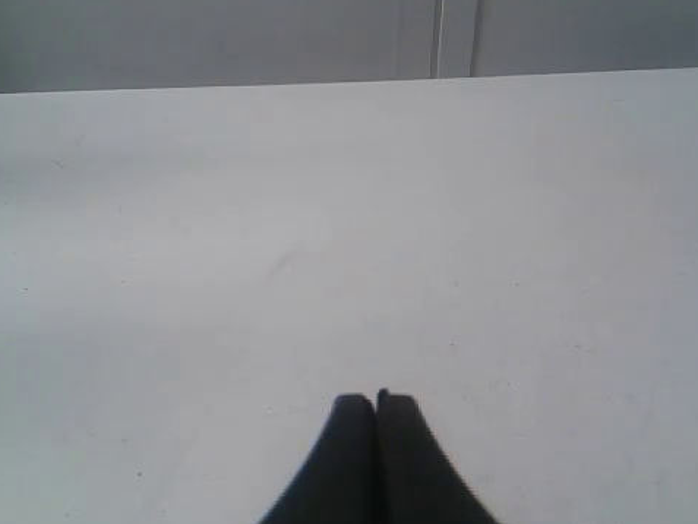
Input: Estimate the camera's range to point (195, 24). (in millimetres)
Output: 1047 mm
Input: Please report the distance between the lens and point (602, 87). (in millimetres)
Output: 722 mm
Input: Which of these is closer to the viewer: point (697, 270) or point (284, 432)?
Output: point (284, 432)
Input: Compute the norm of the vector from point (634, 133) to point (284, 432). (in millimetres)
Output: 446 mm
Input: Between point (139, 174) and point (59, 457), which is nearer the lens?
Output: point (59, 457)
